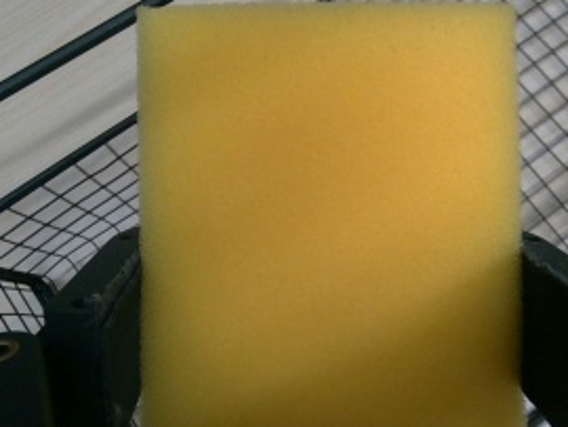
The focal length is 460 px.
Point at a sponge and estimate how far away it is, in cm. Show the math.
Position in the image: (325, 242)
Endpoints: (142, 239), (519, 236)
Span in pixels = √((519 - 142)² + (239 - 236)²) = 377 px
Physical span ≈ 6.3 cm
Depth = focal length × physical span / span in pixels = 460 × 6.3 / 377 = 7.7 cm
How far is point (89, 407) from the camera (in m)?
0.07
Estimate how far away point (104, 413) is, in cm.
6.6
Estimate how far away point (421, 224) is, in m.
0.07
